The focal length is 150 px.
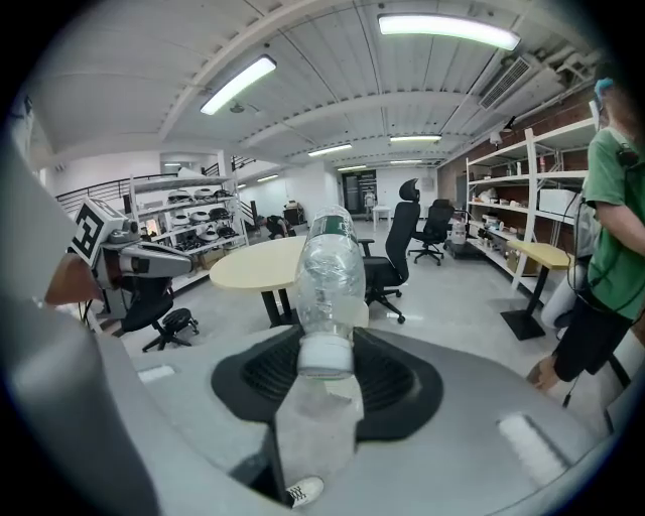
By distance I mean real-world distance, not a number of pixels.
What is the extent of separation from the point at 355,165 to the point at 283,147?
255.1cm

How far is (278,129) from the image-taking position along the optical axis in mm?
2422

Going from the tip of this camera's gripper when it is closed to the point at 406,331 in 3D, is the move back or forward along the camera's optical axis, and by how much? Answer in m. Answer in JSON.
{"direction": "forward", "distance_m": 0.967}

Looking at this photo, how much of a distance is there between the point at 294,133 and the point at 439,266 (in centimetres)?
398.8

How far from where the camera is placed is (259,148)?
3.397 meters

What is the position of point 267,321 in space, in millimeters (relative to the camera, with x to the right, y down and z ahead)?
(-584, 646, 1354)

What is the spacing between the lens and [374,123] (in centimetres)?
269.9

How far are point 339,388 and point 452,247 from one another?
9.512 ft

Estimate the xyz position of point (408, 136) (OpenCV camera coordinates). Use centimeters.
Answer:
(177.5, -261.8, 260.7)

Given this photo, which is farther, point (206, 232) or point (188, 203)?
point (206, 232)

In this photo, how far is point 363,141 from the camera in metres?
3.635

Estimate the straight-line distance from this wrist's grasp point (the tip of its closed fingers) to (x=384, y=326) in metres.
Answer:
1.294

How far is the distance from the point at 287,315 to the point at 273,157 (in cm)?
455.2

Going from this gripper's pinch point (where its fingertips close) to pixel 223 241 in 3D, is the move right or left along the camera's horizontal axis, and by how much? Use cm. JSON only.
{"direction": "left", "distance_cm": 192.9}

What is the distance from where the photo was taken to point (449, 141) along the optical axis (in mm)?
2996

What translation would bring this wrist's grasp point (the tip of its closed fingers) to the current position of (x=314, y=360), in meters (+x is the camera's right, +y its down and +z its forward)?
(0.000, 0.008, -0.028)

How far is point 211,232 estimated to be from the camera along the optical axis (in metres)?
2.416

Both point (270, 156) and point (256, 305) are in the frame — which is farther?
point (270, 156)

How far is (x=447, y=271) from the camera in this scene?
1836 mm

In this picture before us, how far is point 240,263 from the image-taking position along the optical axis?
855 millimetres

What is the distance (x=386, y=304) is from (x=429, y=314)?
0.426 metres

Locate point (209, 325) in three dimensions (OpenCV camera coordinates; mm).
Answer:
(-1258, 737, 1294)

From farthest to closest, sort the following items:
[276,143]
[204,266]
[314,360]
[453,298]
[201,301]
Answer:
[276,143], [204,266], [201,301], [453,298], [314,360]

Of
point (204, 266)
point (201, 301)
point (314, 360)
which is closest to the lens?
point (314, 360)

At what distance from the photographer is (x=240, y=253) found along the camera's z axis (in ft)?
3.520

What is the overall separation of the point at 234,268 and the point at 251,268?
0.121 meters

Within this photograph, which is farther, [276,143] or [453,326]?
[276,143]
